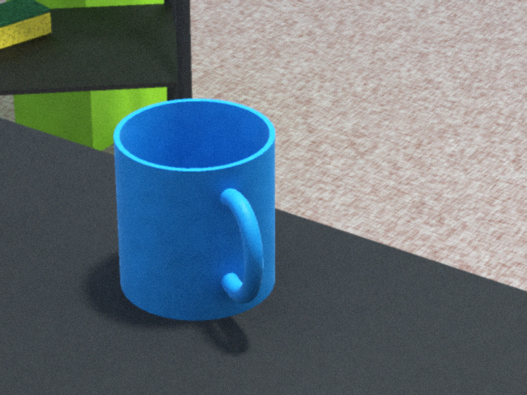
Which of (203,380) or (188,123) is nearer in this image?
(203,380)

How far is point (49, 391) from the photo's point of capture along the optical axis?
0.945 m

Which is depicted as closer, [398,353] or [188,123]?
[398,353]

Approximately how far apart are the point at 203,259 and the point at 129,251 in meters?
0.046

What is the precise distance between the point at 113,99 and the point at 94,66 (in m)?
0.391

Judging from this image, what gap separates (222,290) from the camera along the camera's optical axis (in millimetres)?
999

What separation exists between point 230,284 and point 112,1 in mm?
1620

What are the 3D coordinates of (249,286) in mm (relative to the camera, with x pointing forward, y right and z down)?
(963, -7, 47)

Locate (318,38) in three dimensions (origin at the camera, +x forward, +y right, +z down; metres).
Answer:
(3.006, 0.091, -0.265)

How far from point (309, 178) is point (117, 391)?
163.7 cm

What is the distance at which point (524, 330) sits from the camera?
996 mm

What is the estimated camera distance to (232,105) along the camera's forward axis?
103.1 centimetres

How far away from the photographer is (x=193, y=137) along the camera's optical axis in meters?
1.047

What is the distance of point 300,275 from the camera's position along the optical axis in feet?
3.437

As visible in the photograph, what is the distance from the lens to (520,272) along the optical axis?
2344mm

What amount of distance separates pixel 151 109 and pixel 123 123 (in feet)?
0.079

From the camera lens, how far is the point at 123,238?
100.9 centimetres

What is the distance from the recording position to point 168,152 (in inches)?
41.23

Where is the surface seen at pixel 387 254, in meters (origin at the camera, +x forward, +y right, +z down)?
(1.068, 0.073, 0.034)

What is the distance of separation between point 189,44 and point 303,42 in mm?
838
